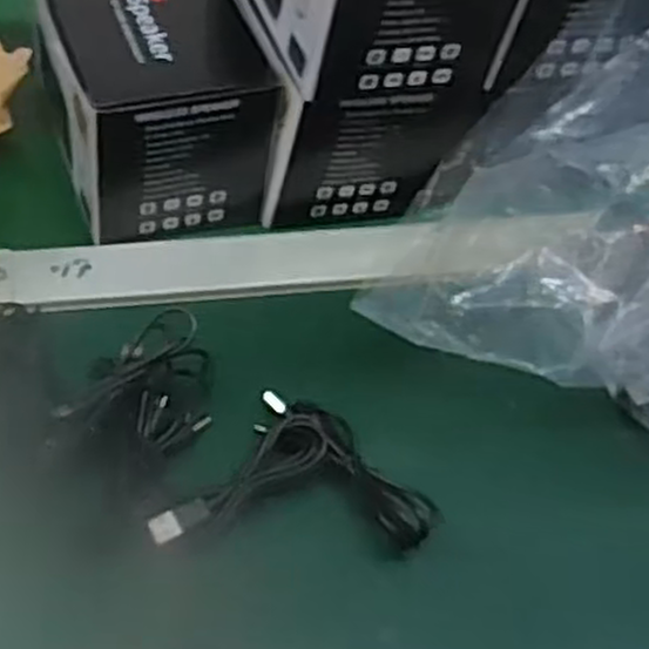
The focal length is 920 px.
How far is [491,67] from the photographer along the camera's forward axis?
0.510 m

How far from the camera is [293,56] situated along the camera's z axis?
491mm

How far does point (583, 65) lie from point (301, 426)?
0.819 feet

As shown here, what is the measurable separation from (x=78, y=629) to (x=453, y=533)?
0.581 feet

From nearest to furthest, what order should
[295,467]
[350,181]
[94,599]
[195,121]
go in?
1. [94,599]
2. [295,467]
3. [195,121]
4. [350,181]

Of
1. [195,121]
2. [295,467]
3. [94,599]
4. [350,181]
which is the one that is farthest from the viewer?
[350,181]

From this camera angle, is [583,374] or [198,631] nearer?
[198,631]

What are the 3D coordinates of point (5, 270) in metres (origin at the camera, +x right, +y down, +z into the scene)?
(-0.178, -0.030, 0.496)

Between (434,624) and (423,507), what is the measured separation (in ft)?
0.164

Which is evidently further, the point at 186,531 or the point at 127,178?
the point at 127,178

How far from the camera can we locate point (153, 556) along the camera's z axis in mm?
406

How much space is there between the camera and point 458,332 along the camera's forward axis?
0.480m

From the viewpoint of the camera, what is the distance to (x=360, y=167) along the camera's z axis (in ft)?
1.795

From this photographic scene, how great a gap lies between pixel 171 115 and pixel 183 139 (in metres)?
0.019

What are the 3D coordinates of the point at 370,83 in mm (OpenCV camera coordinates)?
(23, -125, 487)

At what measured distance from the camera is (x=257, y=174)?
0.540 m

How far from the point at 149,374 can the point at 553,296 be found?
186mm

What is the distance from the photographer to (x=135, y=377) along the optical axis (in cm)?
42.6

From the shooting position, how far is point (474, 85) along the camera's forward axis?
51.9cm

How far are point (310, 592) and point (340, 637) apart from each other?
0.076 ft

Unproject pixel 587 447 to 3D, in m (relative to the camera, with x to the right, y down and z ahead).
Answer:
(0.133, 0.063, 0.509)

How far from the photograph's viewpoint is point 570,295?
1.418 ft

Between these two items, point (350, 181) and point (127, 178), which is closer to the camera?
point (127, 178)
